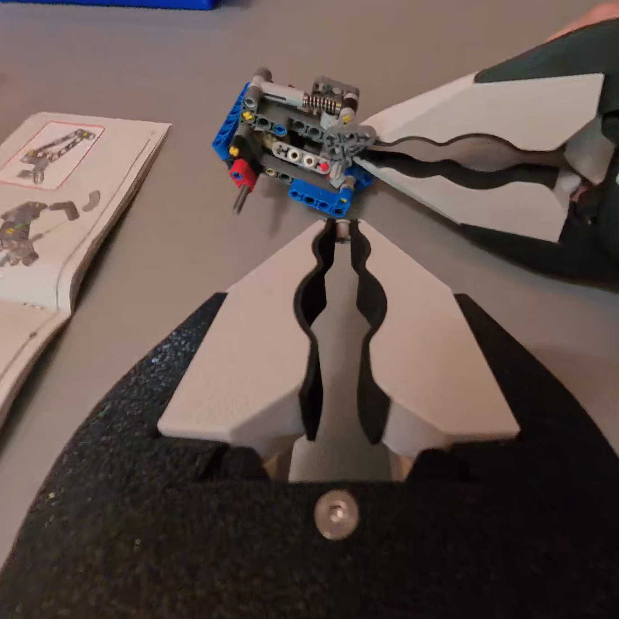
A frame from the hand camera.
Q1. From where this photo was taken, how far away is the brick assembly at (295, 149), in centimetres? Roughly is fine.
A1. 17 cm

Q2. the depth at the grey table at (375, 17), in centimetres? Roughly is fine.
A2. 25 cm

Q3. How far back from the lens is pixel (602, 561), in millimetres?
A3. 50 mm

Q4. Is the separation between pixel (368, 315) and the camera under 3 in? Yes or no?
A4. no

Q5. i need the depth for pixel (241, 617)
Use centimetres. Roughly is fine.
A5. 5 cm

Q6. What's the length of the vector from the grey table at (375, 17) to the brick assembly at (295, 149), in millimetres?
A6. 177 mm

